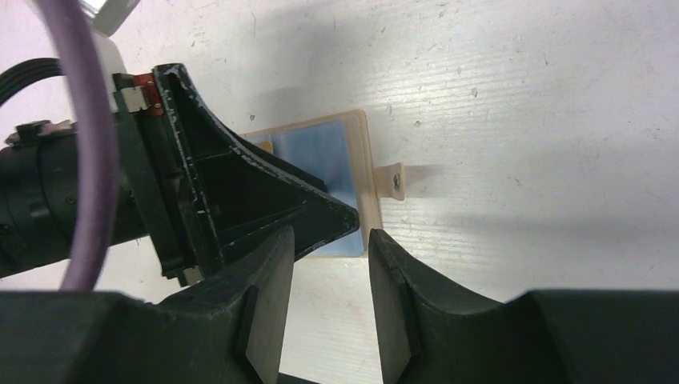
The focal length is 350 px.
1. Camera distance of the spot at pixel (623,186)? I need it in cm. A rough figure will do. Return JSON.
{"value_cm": 18}
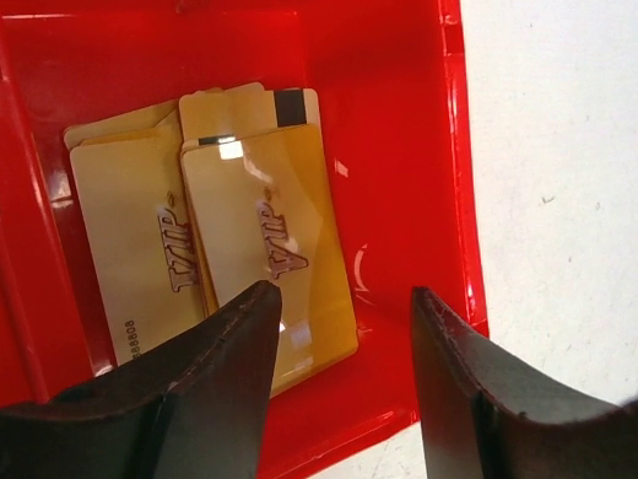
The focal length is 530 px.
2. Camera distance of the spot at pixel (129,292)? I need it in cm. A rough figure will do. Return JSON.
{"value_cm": 17}
